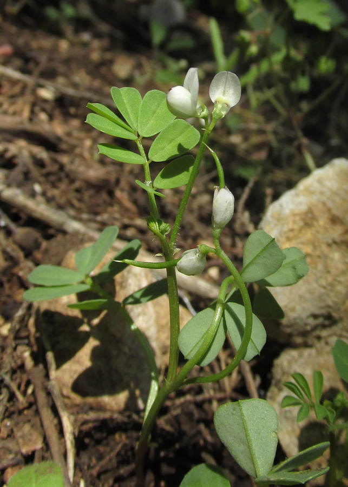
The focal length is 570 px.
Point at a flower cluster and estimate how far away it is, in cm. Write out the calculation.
Pixel: (216, 93)
Edge pixels: (167, 102), (240, 87)
Span in pixels = √((240 − 167)² + (102 − 87)²) = 75 px
Real span ≈ 1.3 cm
Depth = focal length × real span ÷ span in pixels = 570 × 1.3 ÷ 75 = 9.9 cm
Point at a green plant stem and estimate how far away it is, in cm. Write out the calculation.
Pixel: (248, 319)
Edge pixels: (220, 232), (225, 376)
Span in pixels = √((225 − 220)² + (376 − 232)²) = 144 px
Real span ≈ 2.4 cm
Depth = focal length × real span ÷ span in pixels = 570 × 2.4 ÷ 144 = 9.5 cm
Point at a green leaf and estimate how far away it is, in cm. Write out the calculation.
Pixel: (249, 433)
Edge pixels: (236, 402), (266, 474)
Span in pixels = √((266 − 236)² + (474 − 402)²) = 78 px
Real span ≈ 1.3 cm
Depth = focal length × real span ÷ span in pixels = 570 × 1.3 ÷ 78 = 9.5 cm
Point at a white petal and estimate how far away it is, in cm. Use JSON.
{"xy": [192, 84], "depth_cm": 9.4}
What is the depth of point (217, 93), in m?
0.101
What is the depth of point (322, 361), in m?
0.140
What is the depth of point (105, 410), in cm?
13.0
